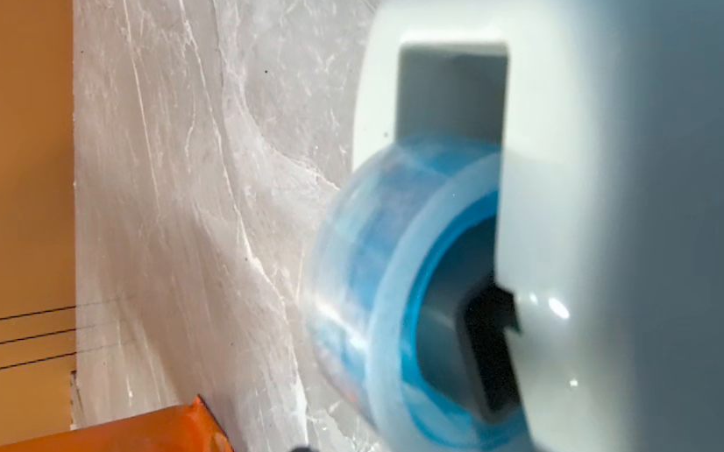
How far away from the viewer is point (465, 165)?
0.07m

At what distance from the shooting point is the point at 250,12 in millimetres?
262

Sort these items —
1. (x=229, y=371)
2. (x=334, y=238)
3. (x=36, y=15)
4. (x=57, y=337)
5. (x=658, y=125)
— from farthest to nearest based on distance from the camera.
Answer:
(x=57, y=337), (x=36, y=15), (x=229, y=371), (x=334, y=238), (x=658, y=125)

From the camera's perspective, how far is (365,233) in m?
0.08

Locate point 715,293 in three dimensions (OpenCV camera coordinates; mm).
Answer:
(42, 7, 69)

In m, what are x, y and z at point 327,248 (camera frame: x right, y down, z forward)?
(-0.005, 0.002, 0.086)

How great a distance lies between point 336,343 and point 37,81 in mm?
901

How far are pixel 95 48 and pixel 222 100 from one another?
0.41m

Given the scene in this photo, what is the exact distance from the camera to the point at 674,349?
6.8 cm

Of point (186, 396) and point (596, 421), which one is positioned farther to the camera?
point (186, 396)

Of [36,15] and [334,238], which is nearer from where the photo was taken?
[334,238]

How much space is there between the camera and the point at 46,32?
820mm

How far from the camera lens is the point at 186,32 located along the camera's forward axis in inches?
13.65

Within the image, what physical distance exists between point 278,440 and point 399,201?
0.21 m

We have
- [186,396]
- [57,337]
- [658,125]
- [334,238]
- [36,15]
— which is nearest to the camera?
[658,125]

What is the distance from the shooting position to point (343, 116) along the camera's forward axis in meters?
0.20

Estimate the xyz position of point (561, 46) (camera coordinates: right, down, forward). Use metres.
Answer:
(0.021, -0.018, 0.060)

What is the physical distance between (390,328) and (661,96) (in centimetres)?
4.0

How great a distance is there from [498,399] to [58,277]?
969 millimetres

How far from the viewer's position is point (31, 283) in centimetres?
91.2

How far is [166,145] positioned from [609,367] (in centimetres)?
37.8

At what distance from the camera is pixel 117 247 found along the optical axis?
1.887 ft
